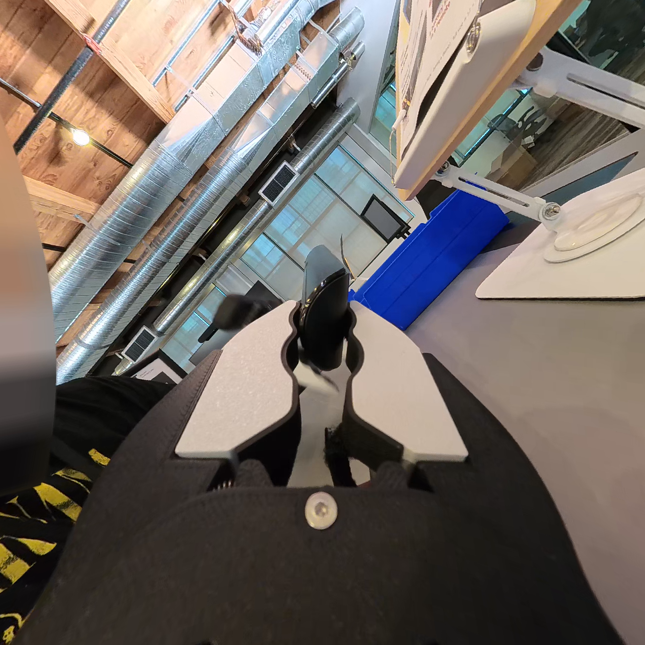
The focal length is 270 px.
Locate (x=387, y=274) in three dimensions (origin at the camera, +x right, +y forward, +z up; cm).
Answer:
(11.4, 47.3, 8.4)

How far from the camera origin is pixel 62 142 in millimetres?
2319

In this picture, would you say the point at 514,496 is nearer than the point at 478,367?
Yes

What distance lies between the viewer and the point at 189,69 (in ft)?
8.80

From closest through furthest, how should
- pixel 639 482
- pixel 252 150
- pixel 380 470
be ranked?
pixel 380 470 → pixel 639 482 → pixel 252 150

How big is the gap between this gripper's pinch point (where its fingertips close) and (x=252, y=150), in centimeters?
375.6

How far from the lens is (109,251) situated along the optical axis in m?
2.72

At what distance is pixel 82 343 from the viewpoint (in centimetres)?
348.8

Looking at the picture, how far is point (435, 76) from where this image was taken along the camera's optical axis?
226mm

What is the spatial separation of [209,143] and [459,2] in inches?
125.55

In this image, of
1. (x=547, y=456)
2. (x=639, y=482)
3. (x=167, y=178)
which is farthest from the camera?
(x=167, y=178)

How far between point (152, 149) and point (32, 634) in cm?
332.8

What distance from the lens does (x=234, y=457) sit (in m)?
0.06

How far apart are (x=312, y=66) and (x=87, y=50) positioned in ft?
7.64

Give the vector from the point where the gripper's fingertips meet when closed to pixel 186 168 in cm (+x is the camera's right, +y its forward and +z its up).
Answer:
(-135.5, 254.8, 152.4)

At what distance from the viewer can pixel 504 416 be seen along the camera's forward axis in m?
0.18

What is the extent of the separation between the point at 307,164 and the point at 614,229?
5068 millimetres

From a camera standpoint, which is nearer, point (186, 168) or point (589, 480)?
point (589, 480)

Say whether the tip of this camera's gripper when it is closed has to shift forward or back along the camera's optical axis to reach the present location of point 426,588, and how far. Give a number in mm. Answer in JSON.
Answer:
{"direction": "back", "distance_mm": 103}

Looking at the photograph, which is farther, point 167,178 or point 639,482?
point 167,178

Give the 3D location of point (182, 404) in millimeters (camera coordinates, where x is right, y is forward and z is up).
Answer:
(-38, 74, -22)

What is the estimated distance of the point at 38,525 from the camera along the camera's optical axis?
0.840 feet

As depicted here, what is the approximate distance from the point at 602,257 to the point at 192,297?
5.38 metres

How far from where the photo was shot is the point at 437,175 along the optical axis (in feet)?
1.00

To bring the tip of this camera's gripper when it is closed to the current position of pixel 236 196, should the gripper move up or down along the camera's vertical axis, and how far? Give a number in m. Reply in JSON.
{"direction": "up", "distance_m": 1.986}

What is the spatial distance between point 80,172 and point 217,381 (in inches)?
146.33

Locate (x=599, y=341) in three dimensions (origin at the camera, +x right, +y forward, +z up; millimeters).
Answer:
(170, 166, -11)
